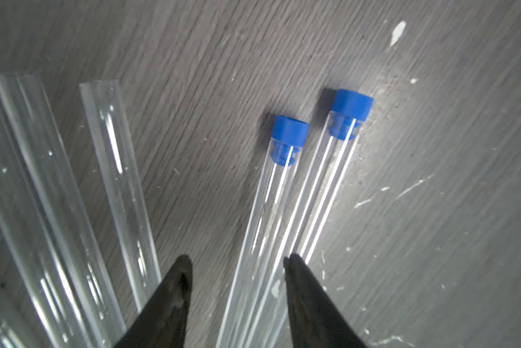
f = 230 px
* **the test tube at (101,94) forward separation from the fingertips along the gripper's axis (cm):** 4.5
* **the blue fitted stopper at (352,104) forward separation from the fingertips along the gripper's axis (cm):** 3.4
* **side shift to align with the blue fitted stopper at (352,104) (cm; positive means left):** -5.2
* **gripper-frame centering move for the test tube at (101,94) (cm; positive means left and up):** (6.1, 5.6)
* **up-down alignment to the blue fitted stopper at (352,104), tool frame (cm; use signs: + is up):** 5.5
